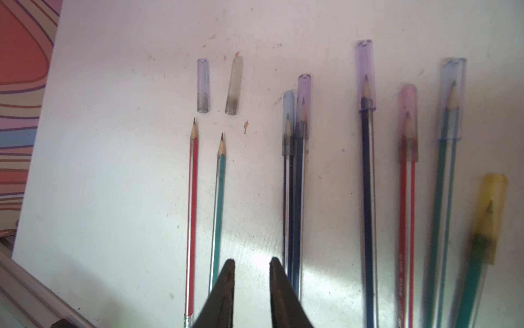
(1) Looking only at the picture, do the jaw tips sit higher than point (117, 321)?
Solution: yes
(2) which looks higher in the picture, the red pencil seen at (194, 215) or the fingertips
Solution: the red pencil seen at (194, 215)
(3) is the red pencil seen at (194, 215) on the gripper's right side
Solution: no
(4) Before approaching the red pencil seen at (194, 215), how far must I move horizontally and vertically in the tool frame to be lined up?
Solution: left 0.057 metres, down 0.030 metres
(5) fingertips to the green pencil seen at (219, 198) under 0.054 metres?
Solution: no
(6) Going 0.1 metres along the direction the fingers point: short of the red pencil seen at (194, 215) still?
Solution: no
